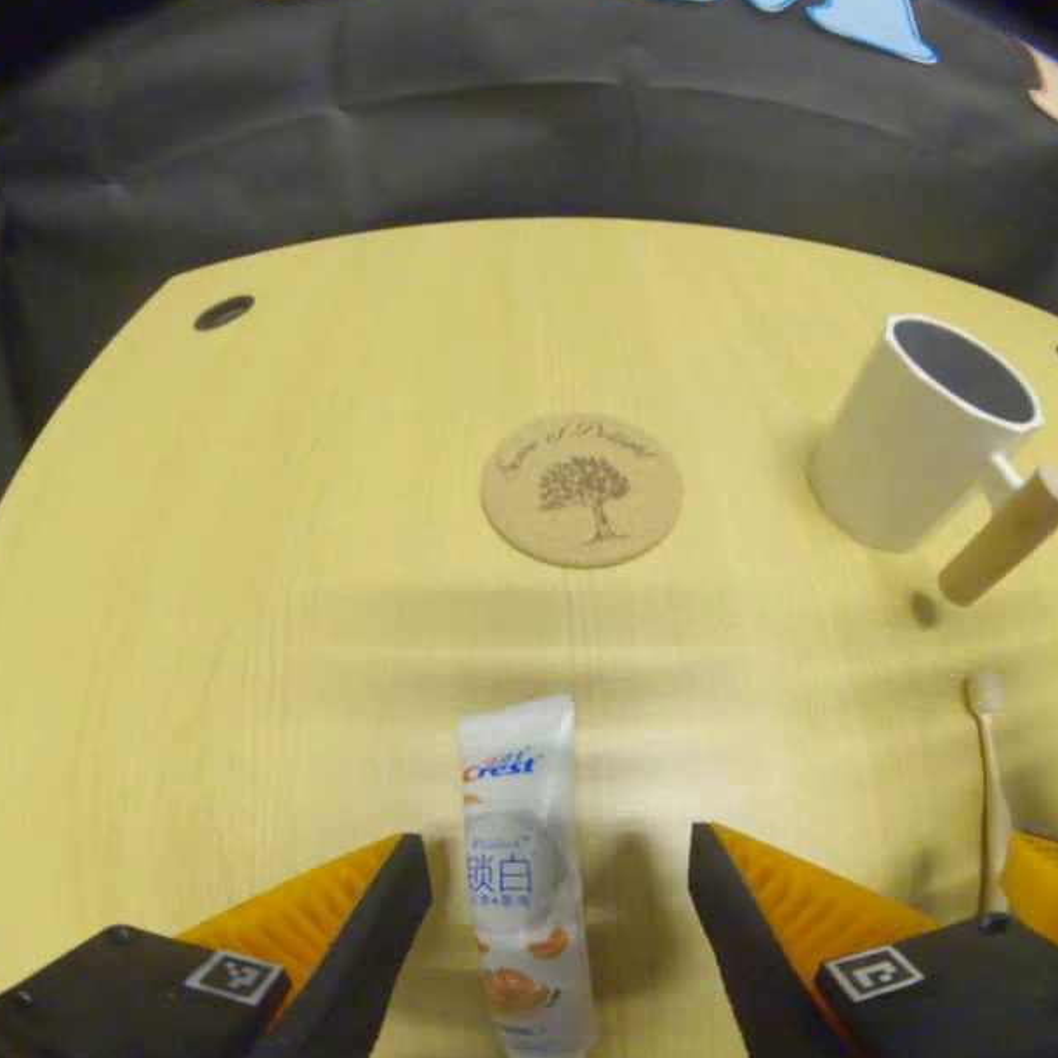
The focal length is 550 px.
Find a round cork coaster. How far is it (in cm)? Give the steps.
Pixel: (581, 475)
Opposite edges: (482, 490), (681, 490)
Size in pixels = 681 - 482 = 199 px
True size ≈ 9.7 cm
Depth = focal length · true size / size in pixels = 550 · 9.7 / 199 = 26.8 cm
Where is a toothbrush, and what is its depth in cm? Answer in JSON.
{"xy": [982, 687], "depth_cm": 20.6}
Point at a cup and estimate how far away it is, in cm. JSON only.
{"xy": [935, 417], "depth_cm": 17.1}
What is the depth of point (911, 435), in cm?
18.7
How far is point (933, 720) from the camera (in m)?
0.20
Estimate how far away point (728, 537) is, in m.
0.25
